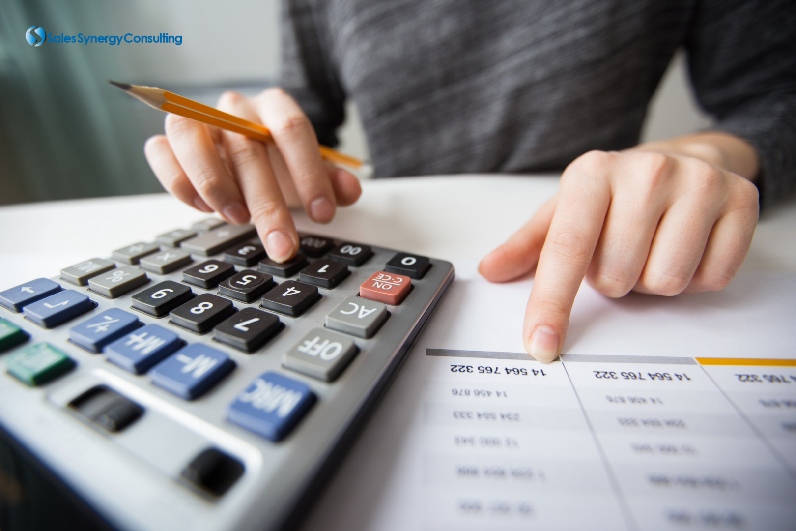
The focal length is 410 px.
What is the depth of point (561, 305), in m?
0.109
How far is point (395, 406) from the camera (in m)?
0.094
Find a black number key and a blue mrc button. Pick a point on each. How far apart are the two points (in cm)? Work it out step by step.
Black number key: pixel (247, 329), depth ~ 9.7 cm
Blue mrc button: pixel (271, 405), depth ~ 7.9 cm
Difference across the image ~ 1.6 cm
Depth difference = 9.7 - 7.9 = 1.8 cm
Total distance = sqrt(difference across the image**2 + depth difference**2) = sqrt(1.6**2 + 1.8**2) = 2.4 cm
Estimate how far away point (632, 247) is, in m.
0.115
